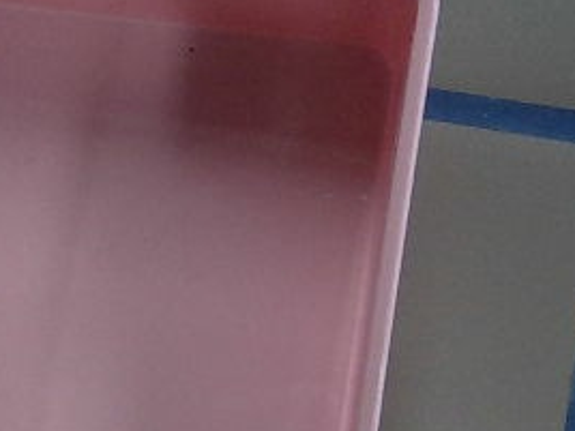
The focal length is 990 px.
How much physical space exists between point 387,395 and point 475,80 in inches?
4.14

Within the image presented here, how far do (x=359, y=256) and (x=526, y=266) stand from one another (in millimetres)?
52

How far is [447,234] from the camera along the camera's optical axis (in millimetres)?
323

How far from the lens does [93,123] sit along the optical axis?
33.3cm

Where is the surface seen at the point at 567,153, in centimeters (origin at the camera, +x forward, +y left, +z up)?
(31.8, -8.8, 2.0)

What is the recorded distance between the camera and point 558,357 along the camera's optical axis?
0.32m

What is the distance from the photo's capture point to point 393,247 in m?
0.23

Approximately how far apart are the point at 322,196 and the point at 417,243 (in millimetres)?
34

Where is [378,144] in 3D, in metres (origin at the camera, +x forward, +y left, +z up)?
(0.322, -0.029, 0.023)

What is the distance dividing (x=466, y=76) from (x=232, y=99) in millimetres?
76

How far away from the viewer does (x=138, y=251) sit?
0.33m

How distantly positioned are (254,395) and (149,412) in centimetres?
3.6

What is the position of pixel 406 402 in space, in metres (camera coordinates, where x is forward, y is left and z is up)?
(0.326, -0.038, -0.060)

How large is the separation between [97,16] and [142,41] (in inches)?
0.72

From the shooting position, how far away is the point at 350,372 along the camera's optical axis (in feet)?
1.06

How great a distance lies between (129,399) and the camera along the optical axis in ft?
1.10

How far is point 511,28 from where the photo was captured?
31.9 centimetres

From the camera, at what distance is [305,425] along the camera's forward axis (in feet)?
1.08
